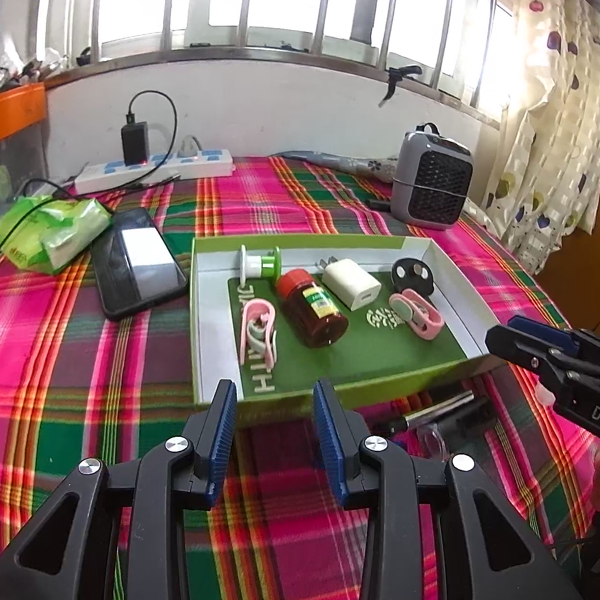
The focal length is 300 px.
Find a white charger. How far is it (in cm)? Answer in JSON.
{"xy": [357, 289], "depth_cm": 22.4}
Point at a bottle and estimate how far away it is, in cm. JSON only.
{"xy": [311, 311], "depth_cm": 19.1}
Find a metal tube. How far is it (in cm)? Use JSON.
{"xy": [473, 99], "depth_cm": 44.6}
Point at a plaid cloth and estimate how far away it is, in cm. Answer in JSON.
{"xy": [46, 384], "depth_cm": 16.0}
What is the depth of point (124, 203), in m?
0.34
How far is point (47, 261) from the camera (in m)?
0.21
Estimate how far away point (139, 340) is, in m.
0.20
